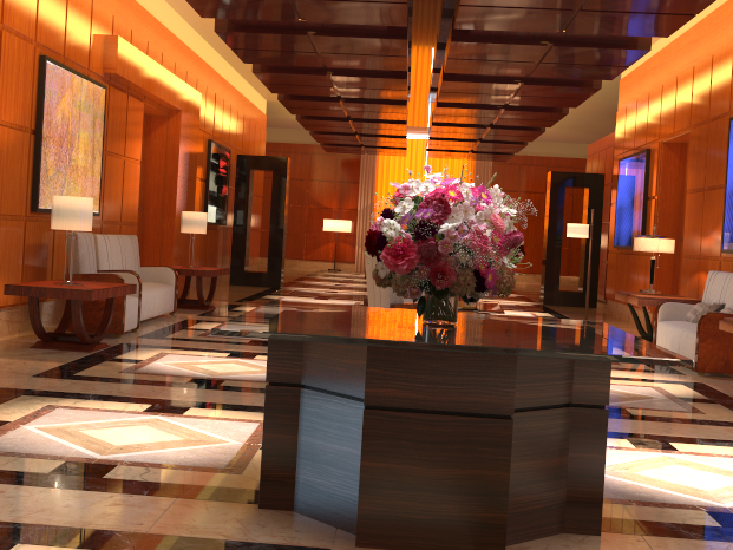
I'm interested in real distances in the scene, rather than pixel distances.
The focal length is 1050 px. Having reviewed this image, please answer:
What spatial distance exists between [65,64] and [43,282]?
2.65m

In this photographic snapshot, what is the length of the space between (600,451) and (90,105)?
8.27 m

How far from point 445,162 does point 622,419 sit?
2455 centimetres

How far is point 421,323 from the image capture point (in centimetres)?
426

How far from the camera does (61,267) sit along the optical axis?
1055 centimetres

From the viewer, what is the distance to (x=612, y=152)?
21610mm

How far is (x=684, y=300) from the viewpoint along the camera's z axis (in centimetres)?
1154

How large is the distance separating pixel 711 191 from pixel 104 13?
7.13 meters

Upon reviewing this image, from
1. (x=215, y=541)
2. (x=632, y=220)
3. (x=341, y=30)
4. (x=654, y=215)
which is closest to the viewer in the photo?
(x=215, y=541)

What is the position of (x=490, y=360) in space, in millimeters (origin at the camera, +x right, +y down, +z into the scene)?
(427, 295, 3643)

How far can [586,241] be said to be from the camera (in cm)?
1957

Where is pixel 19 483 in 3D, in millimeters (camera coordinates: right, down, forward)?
(-1413, 848, 4225)

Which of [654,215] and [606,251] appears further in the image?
[606,251]

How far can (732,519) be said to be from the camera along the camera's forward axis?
4441 mm

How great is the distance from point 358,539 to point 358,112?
50.6 ft

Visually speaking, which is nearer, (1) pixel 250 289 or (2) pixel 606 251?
(1) pixel 250 289

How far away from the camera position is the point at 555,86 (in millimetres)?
14372

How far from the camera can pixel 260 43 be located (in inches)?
480

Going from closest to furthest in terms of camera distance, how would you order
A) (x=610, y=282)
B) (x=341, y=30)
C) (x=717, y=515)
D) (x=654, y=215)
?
(x=717, y=515), (x=341, y=30), (x=654, y=215), (x=610, y=282)

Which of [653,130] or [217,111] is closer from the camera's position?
[653,130]

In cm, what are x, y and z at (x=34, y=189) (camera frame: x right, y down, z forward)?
(-307, -79, 954)

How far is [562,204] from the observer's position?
19.6m

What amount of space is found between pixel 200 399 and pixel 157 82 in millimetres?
7759
